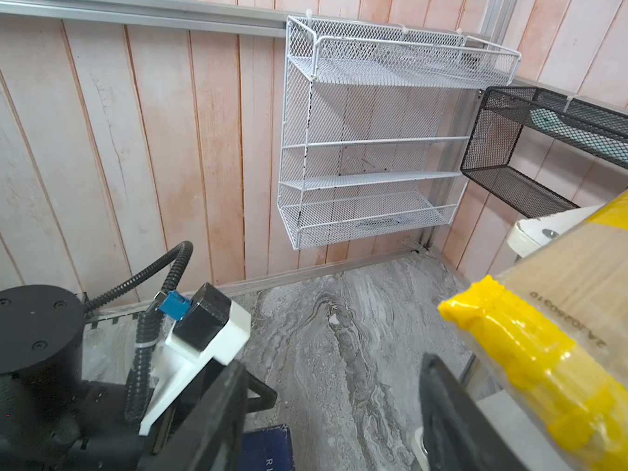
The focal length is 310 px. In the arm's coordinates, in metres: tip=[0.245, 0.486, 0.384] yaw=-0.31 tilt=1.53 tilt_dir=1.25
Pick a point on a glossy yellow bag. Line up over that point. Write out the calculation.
Glossy yellow bag: at (621, 326)
Spot straight below the gripper: (324, 375)
Error right in the image ≈ 0.114 m
Error up in the image ≈ 0.023 m
Image right, in the arm's axes = (cos(yaw), sin(yaw)) = (cos(-0.31), sin(-0.31)) = (0.952, -0.305)
Image up, in the arm's axes = (-sin(yaw), cos(yaw)) = (0.305, 0.952)
Move = error right * image right + error up * image up = 0.114 * (0.952, -0.305) + 0.023 * (0.305, 0.952) = (0.116, -0.013) m
Target = tip + move = (0.245, 0.486) + (0.116, -0.013) = (0.361, 0.473) m
Distance to move = sqrt(0.116^2 + (-0.013)^2) = 0.117 m
Lined up before the move (within 0.02 m)? 0.117 >= 0.02, so no
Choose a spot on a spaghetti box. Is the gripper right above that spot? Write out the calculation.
Spaghetti box: at (267, 452)
Spot straight below the gripper: (324, 375)
Error right in the image ≈ -0.029 m
Error up in the image ≈ 0.106 m (measured in the arm's xy plane; from this camera angle, the point appears below the landing spot)
Image right, in the arm's axes = (cos(yaw), sin(yaw)) = (cos(-0.31), sin(-0.31)) = (0.952, -0.305)
Image up, in the arm's axes = (-sin(yaw), cos(yaw)) = (0.305, 0.952)
Move = error right * image right + error up * image up = -0.029 * (0.952, -0.305) + 0.106 * (0.305, 0.952) = (0.005, 0.110) m
Target = tip + move = (0.245, 0.486) + (0.005, 0.110) = (0.250, 0.596) m
Distance to move = sqrt(0.005^2 + 0.110^2) = 0.110 m
Lined up (within 0.02 m)? 0.110 >= 0.02, so no
